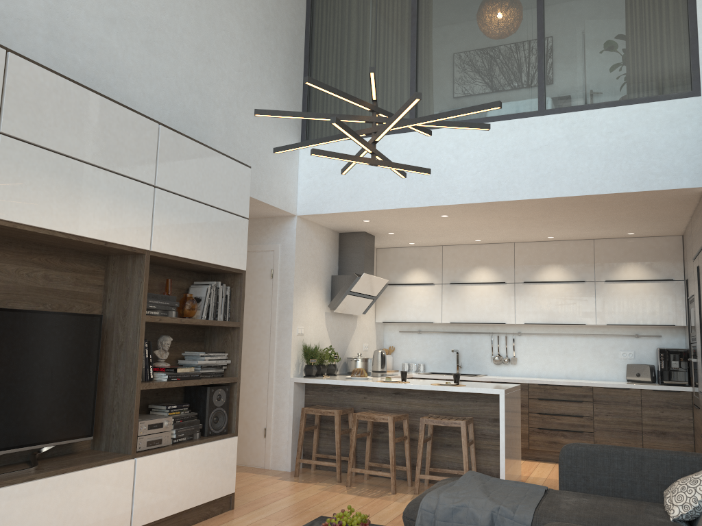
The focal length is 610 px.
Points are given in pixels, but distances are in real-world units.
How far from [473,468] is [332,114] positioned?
11.3ft

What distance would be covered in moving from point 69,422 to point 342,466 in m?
2.93

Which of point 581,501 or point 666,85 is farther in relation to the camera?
point 666,85

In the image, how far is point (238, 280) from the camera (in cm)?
448

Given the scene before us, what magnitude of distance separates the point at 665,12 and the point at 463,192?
209 centimetres

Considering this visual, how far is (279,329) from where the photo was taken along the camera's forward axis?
229 inches

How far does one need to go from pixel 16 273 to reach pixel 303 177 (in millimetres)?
3180

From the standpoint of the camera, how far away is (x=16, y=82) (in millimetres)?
2818

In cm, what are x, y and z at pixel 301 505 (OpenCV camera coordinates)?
(-36, 177, 445)

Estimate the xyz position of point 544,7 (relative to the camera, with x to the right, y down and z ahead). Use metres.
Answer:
(1.66, -2.19, 5.20)

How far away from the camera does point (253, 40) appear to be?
5.29m

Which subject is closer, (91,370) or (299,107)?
(91,370)

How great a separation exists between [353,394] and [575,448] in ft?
8.40

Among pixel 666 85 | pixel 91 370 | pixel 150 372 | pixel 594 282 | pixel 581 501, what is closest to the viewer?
pixel 581 501

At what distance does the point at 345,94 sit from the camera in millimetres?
2639

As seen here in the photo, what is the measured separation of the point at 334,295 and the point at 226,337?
7.18 ft

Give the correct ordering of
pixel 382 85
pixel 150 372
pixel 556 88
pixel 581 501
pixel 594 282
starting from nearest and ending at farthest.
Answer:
1. pixel 581 501
2. pixel 150 372
3. pixel 556 88
4. pixel 382 85
5. pixel 594 282

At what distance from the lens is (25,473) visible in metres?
2.89

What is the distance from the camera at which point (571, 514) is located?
2.88 m

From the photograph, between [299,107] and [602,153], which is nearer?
[602,153]

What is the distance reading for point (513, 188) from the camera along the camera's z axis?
507 cm

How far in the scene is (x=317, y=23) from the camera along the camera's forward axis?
6.15 meters

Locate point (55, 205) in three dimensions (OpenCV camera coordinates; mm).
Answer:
(-1454, -285, 2995)
